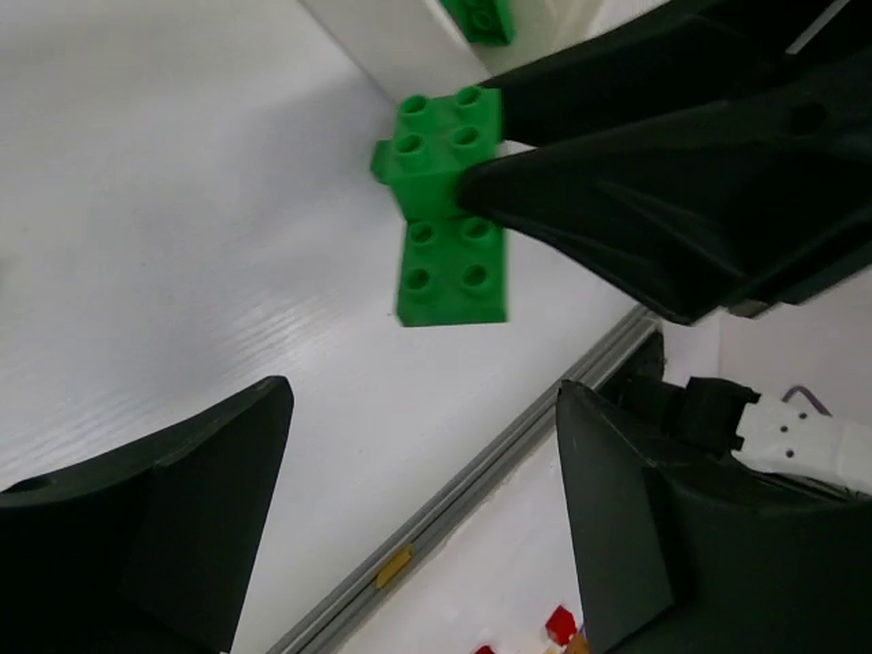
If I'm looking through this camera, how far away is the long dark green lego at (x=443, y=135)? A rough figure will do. 15 centimeters
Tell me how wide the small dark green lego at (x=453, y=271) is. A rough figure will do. 3 centimeters
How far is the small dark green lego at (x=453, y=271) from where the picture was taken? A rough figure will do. 15 centimeters
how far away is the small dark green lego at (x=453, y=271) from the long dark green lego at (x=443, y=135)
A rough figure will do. 4 centimeters
